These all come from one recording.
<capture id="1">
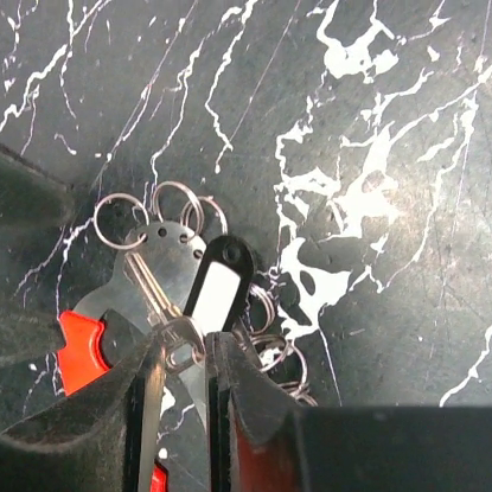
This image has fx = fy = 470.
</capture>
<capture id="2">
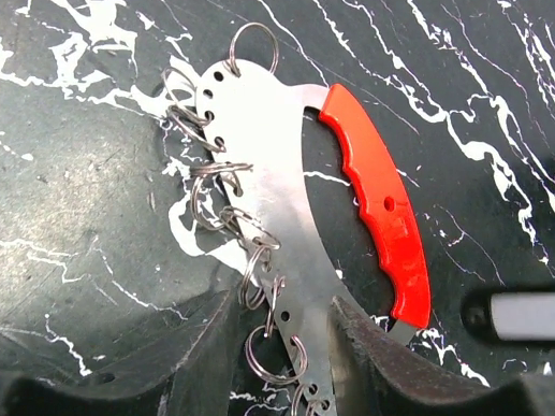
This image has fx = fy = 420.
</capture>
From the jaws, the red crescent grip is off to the right as seen in the photo.
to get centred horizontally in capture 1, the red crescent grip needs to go right.
